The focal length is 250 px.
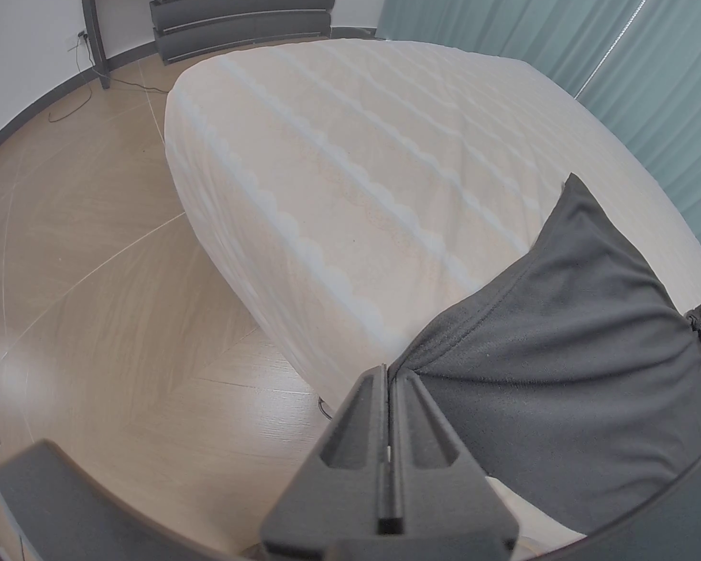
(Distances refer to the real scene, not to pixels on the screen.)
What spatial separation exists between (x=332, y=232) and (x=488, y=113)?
35.1 centimetres

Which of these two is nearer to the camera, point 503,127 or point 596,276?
point 596,276

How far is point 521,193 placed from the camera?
0.744 feet

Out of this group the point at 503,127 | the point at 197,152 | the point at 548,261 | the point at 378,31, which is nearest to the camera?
the point at 548,261

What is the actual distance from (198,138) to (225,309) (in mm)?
422

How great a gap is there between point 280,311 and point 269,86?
252 mm

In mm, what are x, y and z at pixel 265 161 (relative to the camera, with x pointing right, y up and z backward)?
(-76, 99, -195)

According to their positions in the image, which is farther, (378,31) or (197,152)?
(378,31)

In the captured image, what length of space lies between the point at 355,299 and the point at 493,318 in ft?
0.324

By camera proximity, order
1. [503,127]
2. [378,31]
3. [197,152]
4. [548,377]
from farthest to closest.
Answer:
[378,31], [503,127], [197,152], [548,377]

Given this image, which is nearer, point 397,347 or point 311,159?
point 397,347

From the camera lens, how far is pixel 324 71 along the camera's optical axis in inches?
10.36

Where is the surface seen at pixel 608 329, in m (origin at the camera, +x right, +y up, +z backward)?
(0.259, -0.061, -0.170)

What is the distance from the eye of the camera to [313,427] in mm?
494

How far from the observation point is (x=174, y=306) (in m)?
0.533

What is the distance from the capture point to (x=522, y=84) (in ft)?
1.569

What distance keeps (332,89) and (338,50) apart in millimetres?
145

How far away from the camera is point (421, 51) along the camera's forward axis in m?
0.384

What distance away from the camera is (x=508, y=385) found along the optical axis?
5.93 inches

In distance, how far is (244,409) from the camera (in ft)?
1.591

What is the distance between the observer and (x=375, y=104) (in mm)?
247

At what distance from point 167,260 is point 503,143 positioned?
0.759 m

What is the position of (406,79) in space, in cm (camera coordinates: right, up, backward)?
(7.7, 30.5, -29.5)
